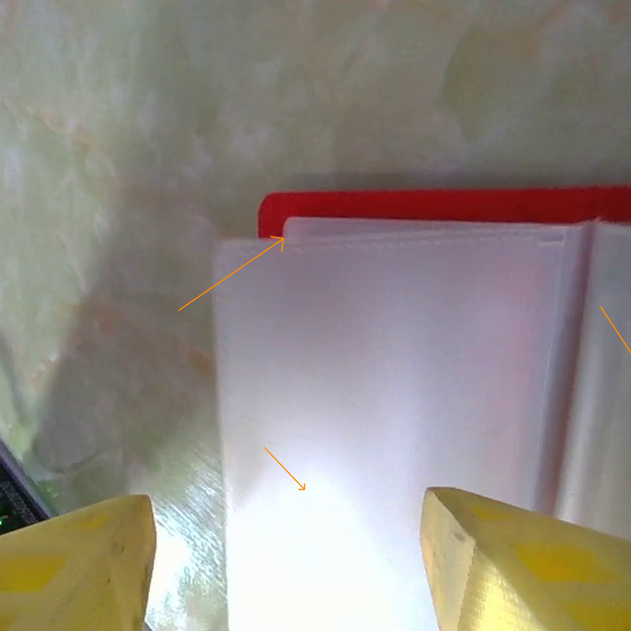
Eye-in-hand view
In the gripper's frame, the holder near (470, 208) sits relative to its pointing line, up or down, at 4.9 cm up.
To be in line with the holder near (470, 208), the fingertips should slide 3.6 cm to the right.
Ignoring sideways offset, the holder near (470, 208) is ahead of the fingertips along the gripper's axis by 3.1 cm.
